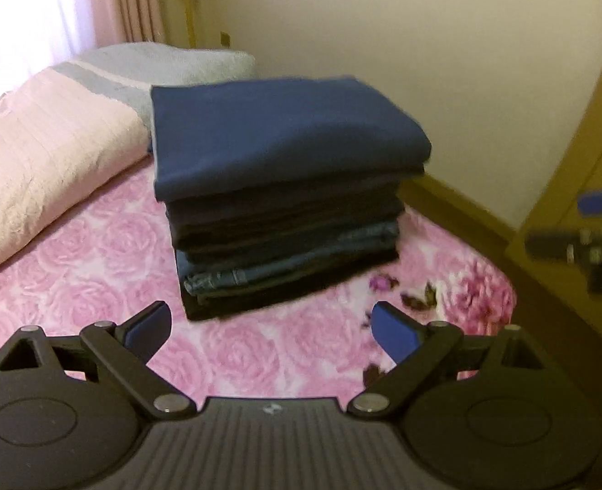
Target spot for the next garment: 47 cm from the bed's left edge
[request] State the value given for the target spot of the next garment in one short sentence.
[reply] The target spot is 47 cm from the bed's left edge.
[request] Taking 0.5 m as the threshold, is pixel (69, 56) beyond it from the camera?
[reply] Yes
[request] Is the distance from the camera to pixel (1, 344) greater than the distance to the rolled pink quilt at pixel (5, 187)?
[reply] No
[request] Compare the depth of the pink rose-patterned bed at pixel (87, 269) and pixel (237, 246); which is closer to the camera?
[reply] Pixel (237, 246)
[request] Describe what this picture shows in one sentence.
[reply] A two-fingered gripper with blue pads faces a stack of folded dark clothes on a pink rose-patterned bed, with pale rolled bedding to the left.
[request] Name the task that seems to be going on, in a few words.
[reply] Folding and stacking clothes.
